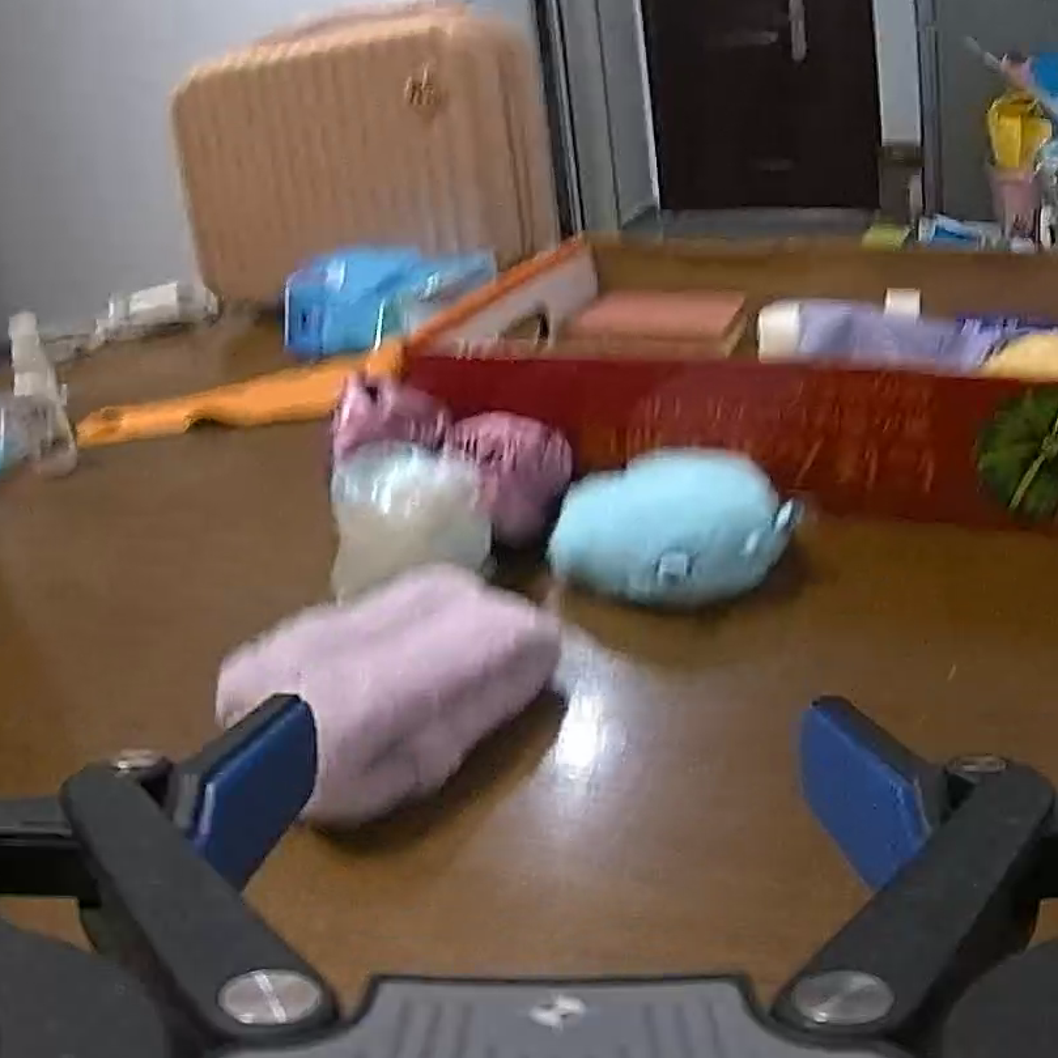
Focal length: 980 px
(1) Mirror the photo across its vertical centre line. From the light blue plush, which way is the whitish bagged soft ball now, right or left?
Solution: right
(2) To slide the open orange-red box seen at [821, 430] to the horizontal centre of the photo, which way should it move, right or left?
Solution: left
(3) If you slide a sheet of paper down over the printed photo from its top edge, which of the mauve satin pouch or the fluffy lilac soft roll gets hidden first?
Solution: the mauve satin pouch
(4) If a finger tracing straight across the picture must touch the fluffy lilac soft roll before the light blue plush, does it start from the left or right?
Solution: left
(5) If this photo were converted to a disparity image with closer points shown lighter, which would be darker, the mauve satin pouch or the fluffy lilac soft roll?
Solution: the mauve satin pouch
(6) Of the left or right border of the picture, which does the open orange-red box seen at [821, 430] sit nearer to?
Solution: right
